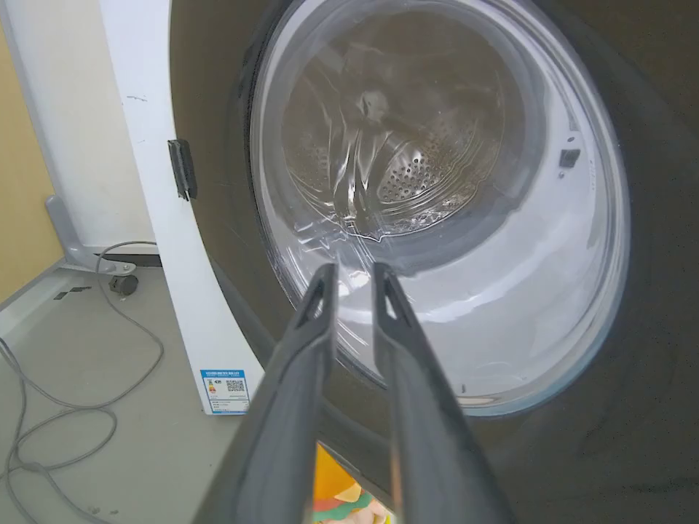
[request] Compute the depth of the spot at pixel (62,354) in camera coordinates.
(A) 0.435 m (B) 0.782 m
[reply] B
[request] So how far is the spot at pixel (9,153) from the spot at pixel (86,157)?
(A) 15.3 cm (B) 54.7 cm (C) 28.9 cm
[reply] A
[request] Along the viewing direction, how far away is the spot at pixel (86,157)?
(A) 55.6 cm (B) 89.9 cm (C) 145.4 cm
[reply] B
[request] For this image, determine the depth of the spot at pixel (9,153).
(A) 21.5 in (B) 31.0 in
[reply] B
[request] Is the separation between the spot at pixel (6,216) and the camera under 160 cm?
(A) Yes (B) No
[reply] A
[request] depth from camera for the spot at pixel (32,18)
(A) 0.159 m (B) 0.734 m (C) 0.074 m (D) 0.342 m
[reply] B
